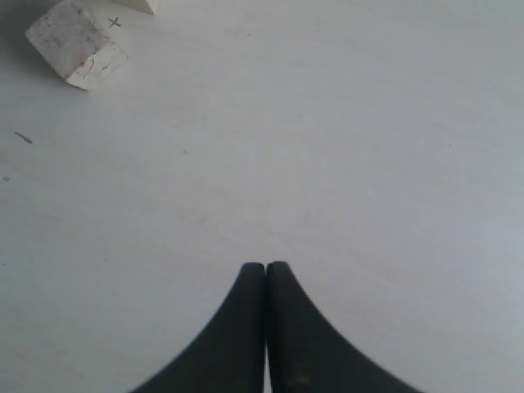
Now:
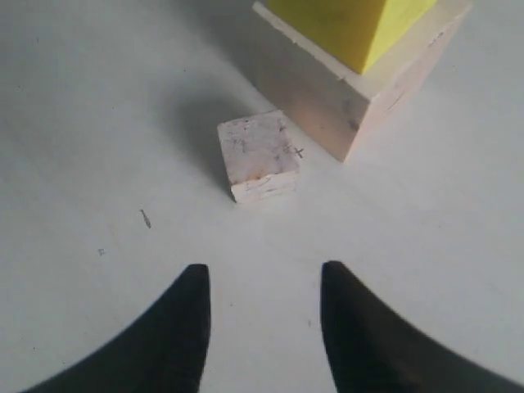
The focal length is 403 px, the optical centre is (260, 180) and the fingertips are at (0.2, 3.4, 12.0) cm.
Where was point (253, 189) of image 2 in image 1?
[88, 74]
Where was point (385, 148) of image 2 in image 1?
out of view
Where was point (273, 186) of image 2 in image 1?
[104, 63]
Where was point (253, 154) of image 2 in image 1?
[67, 45]
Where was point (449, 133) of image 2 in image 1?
out of view
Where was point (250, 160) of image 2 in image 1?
[68, 51]
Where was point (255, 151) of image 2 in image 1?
[68, 42]
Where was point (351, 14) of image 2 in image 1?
out of view
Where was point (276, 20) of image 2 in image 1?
out of view
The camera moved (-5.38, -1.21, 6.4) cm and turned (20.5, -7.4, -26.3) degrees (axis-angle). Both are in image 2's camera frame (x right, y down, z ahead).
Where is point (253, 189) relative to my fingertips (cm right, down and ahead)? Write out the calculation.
Same point in image 1: (88, 74)
Lens distortion: small
With the camera's turn undone = (88, 74) rotated by (-20.5, 7.4, 26.3) degrees = (180, 169)
Parallax in x = 180 - 253 = -73 px
Pixels from centre = 180 - 260 = -80 px
Depth = (focal length * move right - pixels from centre * move ahead) / parallax = (403 * (-5.38) - (-80) * 6.4) / (-73) = (-2168.14 - (-512)) / (-73) = -1656.14 / (-73) = 22.7 cm
Right of the camera = (x - centre x) * depth / focal length = (253 - 260) * 22.7 / 403 = -0.4 cm
Down from the camera = (y - centre y) * depth / focal length = (189 - 180) * 22.7 / 403 = 0.5 cm
From the fingertips = (right, down, depth) - fingertips = (-0.4, 0.5, 22.7) - (0.2, 3.4, 12.0) = (-0.6, -2.9, 10.7) cm
Between the fingers? no
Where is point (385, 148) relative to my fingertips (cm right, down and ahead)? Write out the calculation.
Same point in image 1: out of view, so can't triangulate
Depth by eye ≈ 26.4 cm
Right of the camera = (x - centre x) * depth / focal length = (385 - 260) * 26.4 / 403 = 8.2 cm
Down from the camera = (y - centre y) * depth / focal length = (148 - 180) * 26.4 / 403 = -2.1 cm
From the fingertips = (right, down, depth) - fingertips = (8.2, -2.1, 26.4) - (0.2, 3.4, 12.0) = (8.0, -5.5, 14.4) cm
Between the fingers? no
